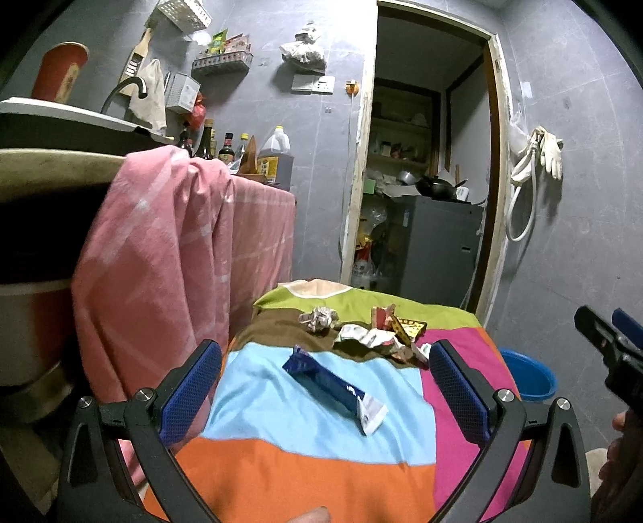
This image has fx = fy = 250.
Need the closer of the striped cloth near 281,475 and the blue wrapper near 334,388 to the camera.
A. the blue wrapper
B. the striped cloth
B
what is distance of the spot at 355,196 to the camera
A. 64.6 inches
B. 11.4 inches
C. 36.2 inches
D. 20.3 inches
C
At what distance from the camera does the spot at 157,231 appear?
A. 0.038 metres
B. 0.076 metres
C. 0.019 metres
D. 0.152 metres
D
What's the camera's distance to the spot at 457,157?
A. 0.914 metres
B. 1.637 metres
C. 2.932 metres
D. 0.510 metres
B
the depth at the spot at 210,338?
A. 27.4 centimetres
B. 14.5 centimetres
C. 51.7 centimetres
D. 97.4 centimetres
A
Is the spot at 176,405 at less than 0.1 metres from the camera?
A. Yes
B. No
A
